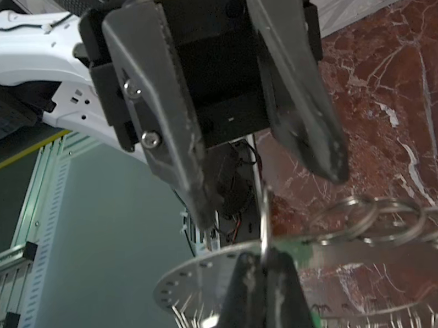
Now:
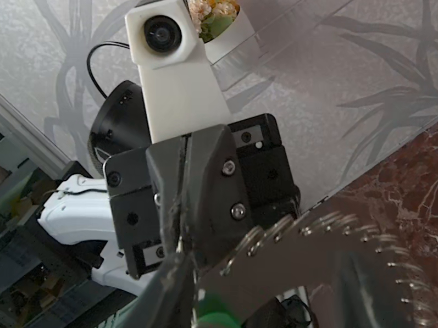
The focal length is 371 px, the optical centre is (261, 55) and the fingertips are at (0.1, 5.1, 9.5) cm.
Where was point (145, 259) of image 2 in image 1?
[138, 137]
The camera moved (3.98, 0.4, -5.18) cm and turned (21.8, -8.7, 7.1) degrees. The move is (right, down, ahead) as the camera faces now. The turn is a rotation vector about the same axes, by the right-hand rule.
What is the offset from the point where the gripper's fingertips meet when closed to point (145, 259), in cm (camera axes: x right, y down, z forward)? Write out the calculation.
In image 1: (138, 137)
Lens distortion: small, but non-square pixels can throw off triangulation
Estimated depth ≈ 20.9 cm
Right of the camera ≈ -6.5 cm
Down from the camera ≈ 10.7 cm
From the fingertips = (right, down, depth) − fingertips = (-6.5, 10.7, 20.9) − (0.1, 5.1, 9.5) = (-6.6, 5.6, 11.4) cm
Would closing now pinch that exact spot? no
